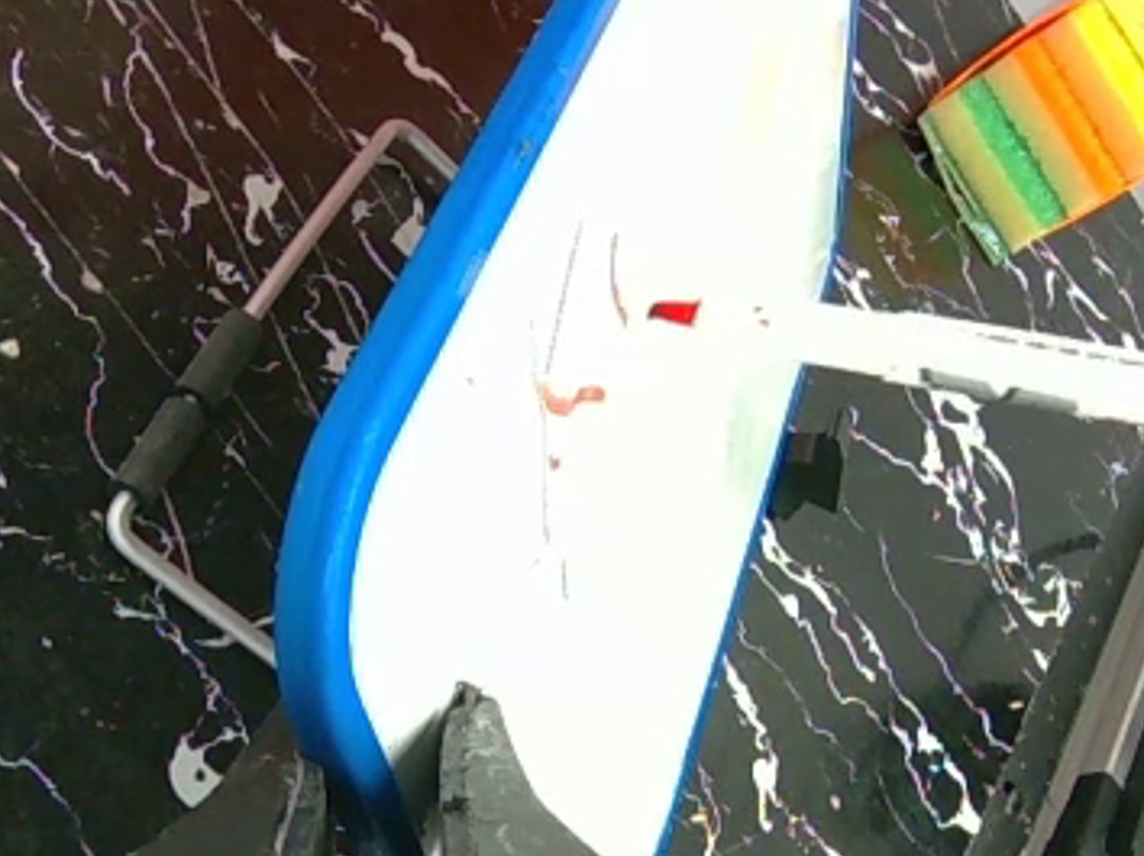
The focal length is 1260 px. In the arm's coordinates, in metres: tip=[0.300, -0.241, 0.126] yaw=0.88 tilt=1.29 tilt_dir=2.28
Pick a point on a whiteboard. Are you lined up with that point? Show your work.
Whiteboard: at (541, 457)
Spot straight below the gripper: (376, 727)
Offset right in the picture ≈ 0.013 m
Offset up in the picture ≈ 0.033 m
Picture right, in the arm's axes = (cos(yaw), sin(yaw)) = (cos(0.88), sin(0.88)) = (0.637, 0.771)
Picture up, in the arm's axes = (-sin(yaw), cos(yaw)) = (-0.771, 0.637)
Move = offset right × picture right + offset up × picture up = 0.013 × (0.637, 0.771) + 0.033 × (-0.771, 0.637) = (-0.017, 0.031) m
Target = tip + move = (0.300, -0.241) + (-0.017, 0.031) = (0.283, -0.210) m
Distance to move = √((-0.017)² + 0.031²) = 0.035 m
Lined up (within 0.02 m)? 0.035 ≥ 0.02, so no
